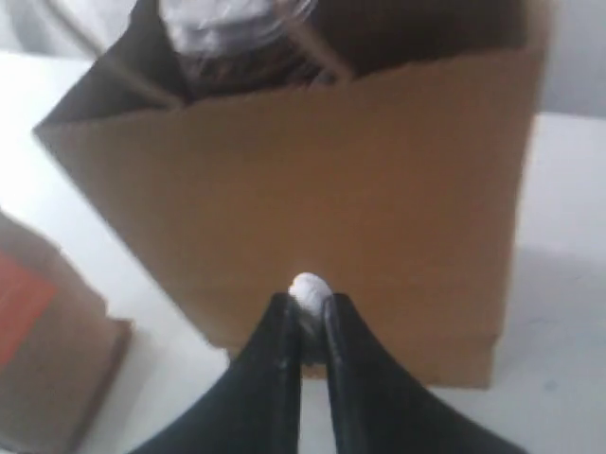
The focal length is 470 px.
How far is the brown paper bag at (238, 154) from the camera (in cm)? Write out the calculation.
Physical size: about 21.5 cm
Edge pixels: (38, 124), (517, 197)
Apparent size = sqrt((517 - 38)^2 + (197 - 124)^2) = 485 px
Distance from the camera = focal length * physical size / apparent size = 470 * 21.5 / 485 = 20.8 cm
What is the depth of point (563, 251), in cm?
41.8
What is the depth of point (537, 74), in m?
0.16
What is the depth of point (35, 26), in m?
1.08
